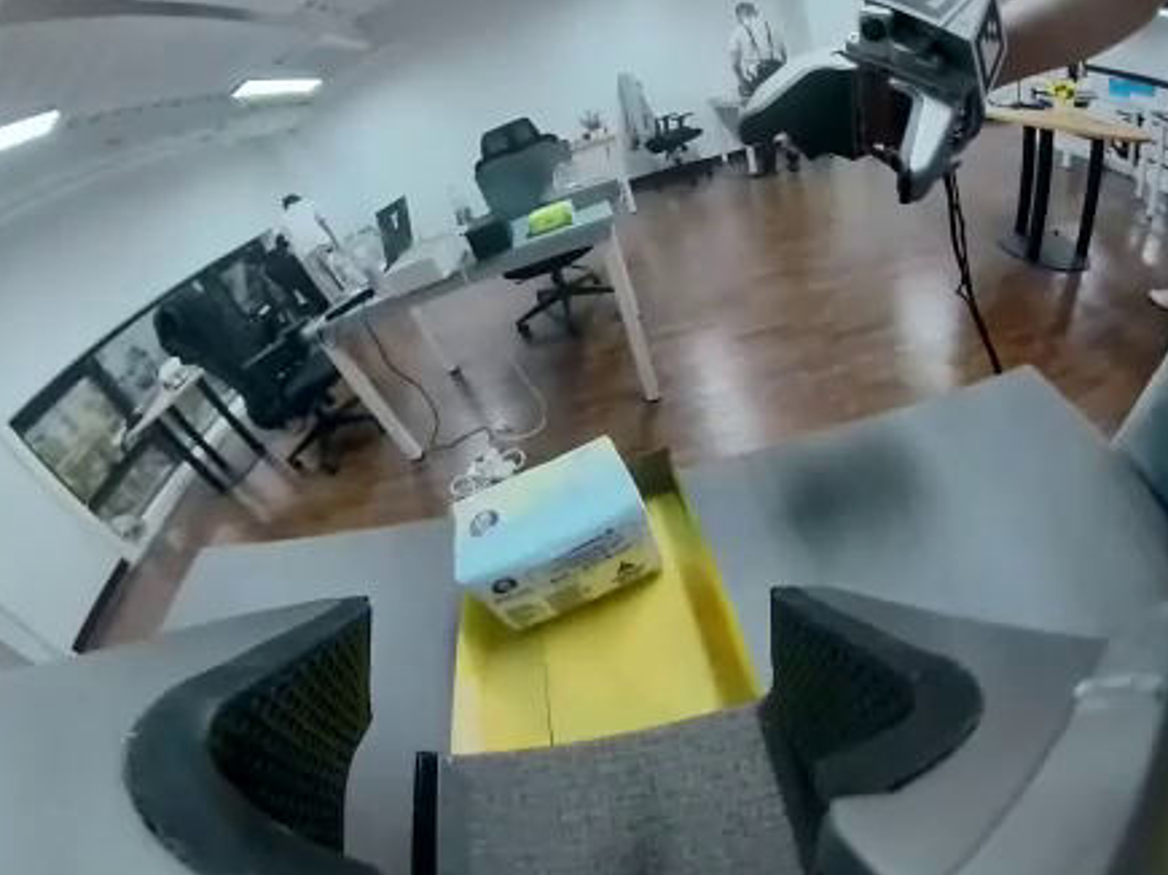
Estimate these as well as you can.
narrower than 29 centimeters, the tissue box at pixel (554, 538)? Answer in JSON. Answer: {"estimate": true}
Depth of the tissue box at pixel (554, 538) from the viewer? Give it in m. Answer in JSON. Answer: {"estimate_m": 0.24}
